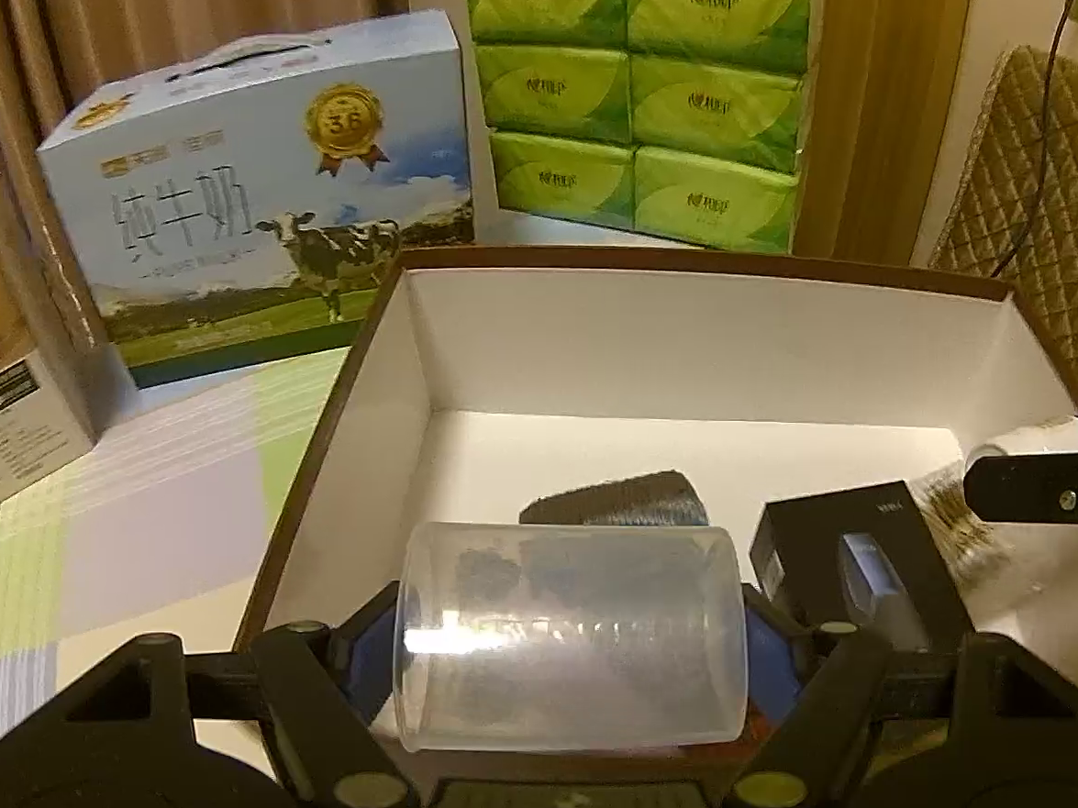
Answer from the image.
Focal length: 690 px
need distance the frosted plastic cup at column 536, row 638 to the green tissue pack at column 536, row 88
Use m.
0.478

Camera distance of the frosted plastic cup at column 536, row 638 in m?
0.124

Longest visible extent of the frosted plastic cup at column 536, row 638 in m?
0.066

